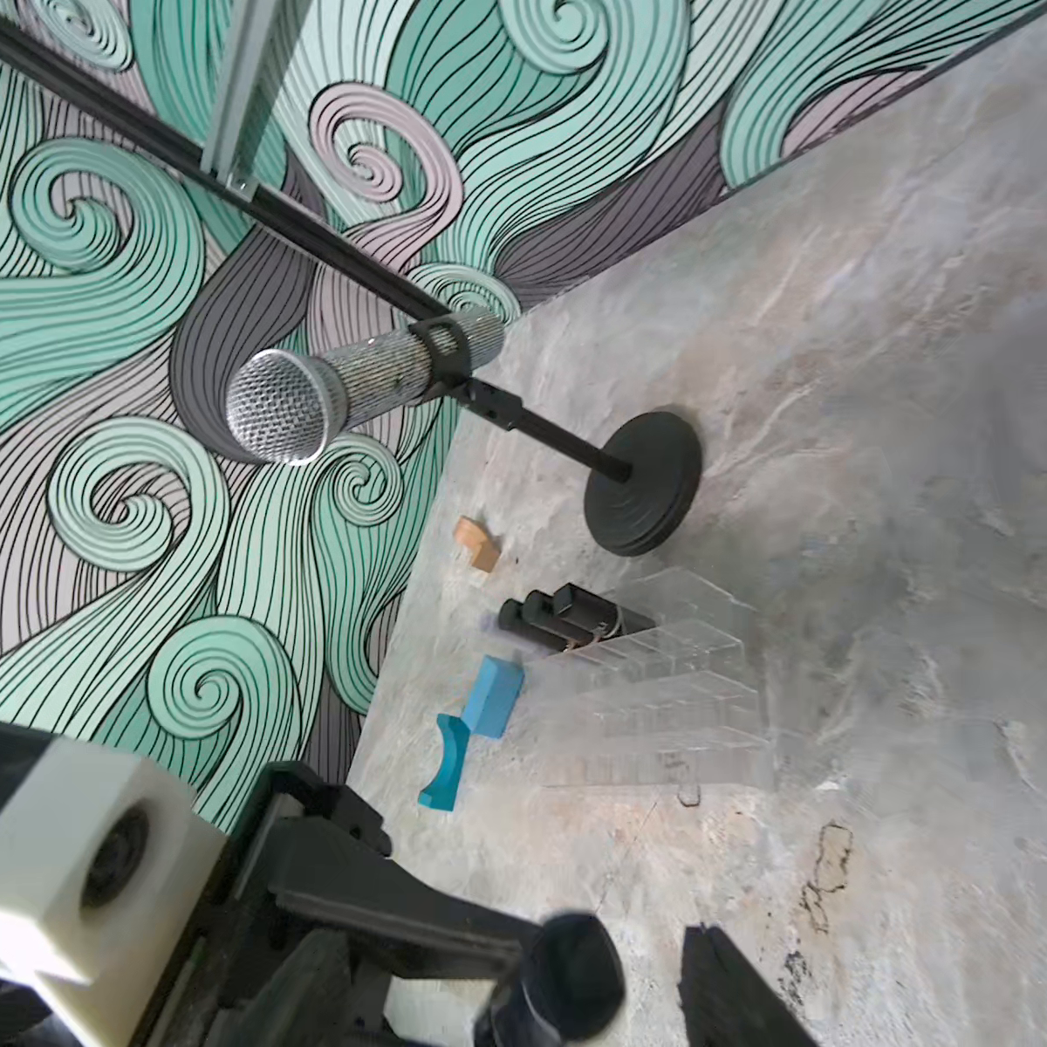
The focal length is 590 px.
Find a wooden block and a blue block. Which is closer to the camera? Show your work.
Wooden block: pixel (469, 536), depth ≈ 62.8 cm
Blue block: pixel (499, 681), depth ≈ 49.2 cm
Compare the depths: 49.2 < 62.8
Answer: blue block
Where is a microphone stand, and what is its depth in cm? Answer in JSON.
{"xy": [644, 470], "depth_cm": 42.7}
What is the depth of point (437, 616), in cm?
65.8
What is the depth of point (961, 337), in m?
0.284
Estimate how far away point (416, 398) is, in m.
0.339
